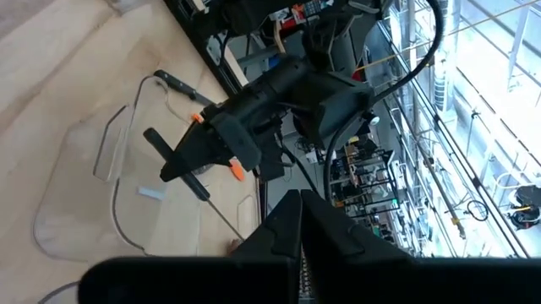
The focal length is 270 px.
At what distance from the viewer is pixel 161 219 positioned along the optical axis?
1.219 ft

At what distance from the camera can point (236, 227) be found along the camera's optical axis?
0.561m

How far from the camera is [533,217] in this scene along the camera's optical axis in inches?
129.81

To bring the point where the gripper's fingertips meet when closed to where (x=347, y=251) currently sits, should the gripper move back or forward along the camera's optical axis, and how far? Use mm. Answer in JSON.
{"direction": "back", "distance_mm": 50}

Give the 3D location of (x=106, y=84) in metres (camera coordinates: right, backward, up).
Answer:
(-0.213, -0.345, 0.088)

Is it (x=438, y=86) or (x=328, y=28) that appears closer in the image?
(x=328, y=28)

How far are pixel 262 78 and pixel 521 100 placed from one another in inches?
166.34

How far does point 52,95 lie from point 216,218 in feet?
1.031

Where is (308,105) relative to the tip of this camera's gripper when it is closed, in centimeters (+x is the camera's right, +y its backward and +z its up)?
(2.6, -16.3, 6.5)

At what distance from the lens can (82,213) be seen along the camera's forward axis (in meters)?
0.273

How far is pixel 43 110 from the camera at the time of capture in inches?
10.41

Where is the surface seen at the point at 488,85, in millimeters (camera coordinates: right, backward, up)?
(2942, -3661, 912)

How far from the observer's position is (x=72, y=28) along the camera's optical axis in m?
0.319

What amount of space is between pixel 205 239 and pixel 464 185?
198.14 inches

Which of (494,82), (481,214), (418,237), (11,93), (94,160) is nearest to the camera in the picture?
(11,93)

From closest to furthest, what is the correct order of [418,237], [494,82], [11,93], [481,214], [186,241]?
[11,93]
[186,241]
[494,82]
[481,214]
[418,237]

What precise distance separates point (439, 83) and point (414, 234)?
2.538 metres

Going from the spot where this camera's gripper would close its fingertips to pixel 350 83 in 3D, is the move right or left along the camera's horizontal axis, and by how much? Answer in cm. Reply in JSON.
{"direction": "right", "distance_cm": 6.6}

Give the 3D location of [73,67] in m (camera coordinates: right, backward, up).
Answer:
(-0.228, -0.307, 0.098)

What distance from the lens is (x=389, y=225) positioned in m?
4.353

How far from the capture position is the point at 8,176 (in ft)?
0.735

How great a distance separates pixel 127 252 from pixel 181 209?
0.114 m

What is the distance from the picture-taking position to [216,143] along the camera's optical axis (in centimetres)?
28.9

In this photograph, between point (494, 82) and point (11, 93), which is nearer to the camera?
point (11, 93)

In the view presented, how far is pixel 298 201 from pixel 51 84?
1.036ft

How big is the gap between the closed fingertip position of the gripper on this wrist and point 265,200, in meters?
0.605

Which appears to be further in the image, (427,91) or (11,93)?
(427,91)
